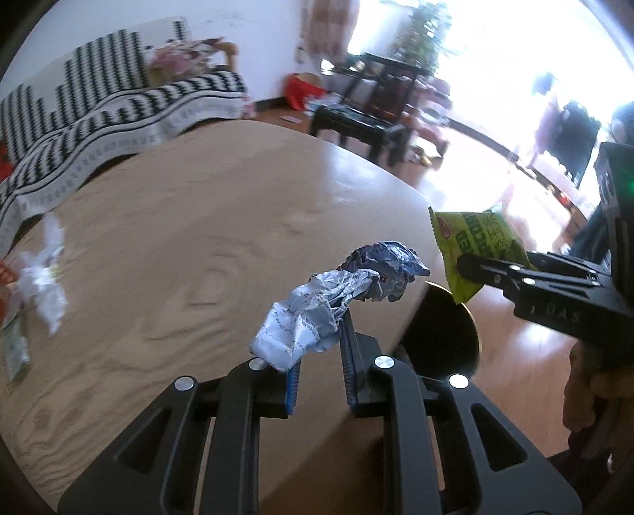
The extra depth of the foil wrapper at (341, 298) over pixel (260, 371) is 3.1 cm.
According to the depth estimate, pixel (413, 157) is 139.1 cm from the camera.
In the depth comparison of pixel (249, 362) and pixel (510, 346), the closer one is pixel (249, 362).
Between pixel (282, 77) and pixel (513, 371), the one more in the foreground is pixel (513, 371).
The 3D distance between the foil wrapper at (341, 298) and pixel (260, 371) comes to 4.9 cm.
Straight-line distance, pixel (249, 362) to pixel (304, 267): 14.9 cm.
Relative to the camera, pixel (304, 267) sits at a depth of 22.5 cm.
